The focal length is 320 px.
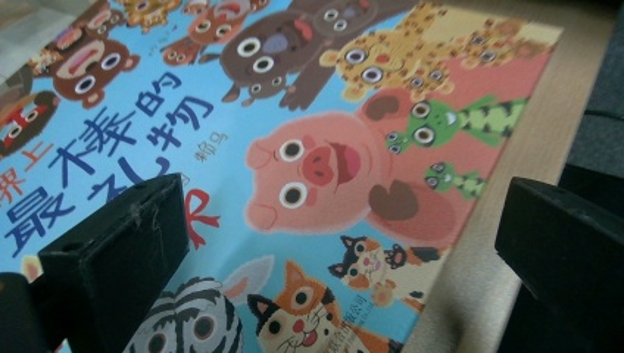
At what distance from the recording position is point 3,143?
17.3 cm

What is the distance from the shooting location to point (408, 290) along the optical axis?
11.4cm

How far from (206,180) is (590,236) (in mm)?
120

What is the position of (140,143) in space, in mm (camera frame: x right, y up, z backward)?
(-82, 16, -153)

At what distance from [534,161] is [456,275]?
63mm

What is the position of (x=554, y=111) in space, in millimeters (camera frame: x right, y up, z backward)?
(114, 31, -149)

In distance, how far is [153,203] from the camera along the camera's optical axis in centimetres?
7.1

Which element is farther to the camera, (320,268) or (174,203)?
(320,268)

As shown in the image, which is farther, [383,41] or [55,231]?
[383,41]

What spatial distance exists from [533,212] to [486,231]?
5.0 centimetres

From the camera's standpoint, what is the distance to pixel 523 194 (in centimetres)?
7.5

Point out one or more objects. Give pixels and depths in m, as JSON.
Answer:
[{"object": "book", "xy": [324, 161], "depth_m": 0.140}]

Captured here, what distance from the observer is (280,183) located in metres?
0.135

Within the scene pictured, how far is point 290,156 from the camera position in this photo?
141mm

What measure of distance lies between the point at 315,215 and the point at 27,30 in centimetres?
36.2

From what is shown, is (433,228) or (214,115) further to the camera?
(214,115)

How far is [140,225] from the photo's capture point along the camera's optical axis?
0.067 meters

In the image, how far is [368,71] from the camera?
169mm
